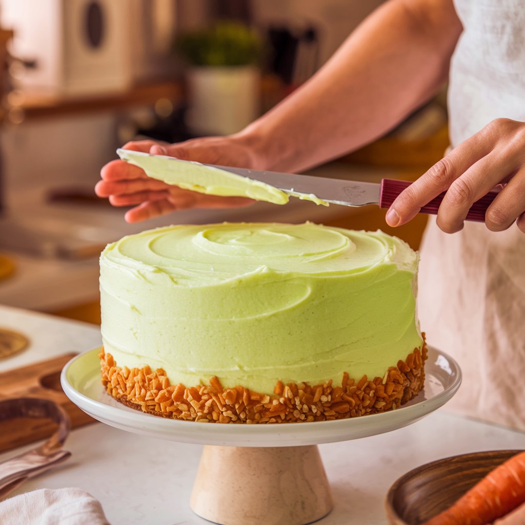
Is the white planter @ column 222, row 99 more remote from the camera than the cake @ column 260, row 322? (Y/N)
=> Y
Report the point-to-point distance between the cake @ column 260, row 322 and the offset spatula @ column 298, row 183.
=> As the crow flies, the cake @ column 260, row 322 to the offset spatula @ column 298, row 183 is 4.4 in.
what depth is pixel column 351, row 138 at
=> The camera sees pixel column 351, row 138 at a depth of 46.0 in.
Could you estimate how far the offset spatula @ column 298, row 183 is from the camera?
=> The offset spatula @ column 298, row 183 has a depth from the camera of 34.6 in.
